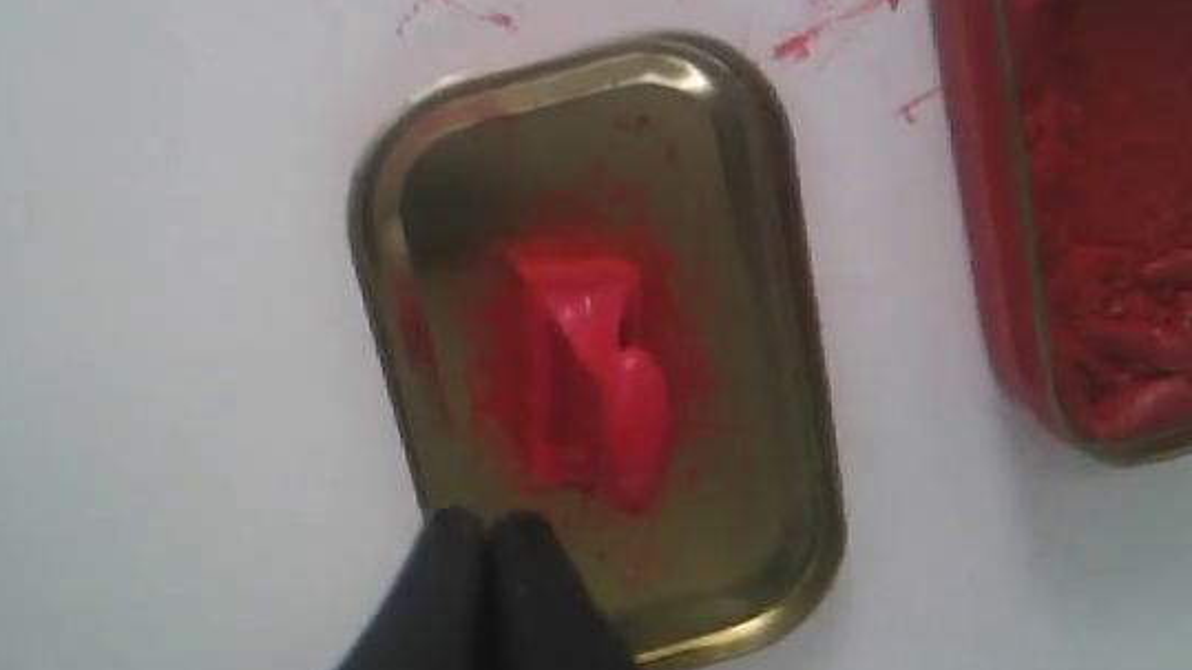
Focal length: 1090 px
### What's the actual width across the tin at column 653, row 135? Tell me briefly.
Looks like 8.9cm.

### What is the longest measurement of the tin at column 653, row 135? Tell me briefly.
13.3cm, roughly.

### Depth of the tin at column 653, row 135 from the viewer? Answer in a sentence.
Its depth is about 21.2cm.

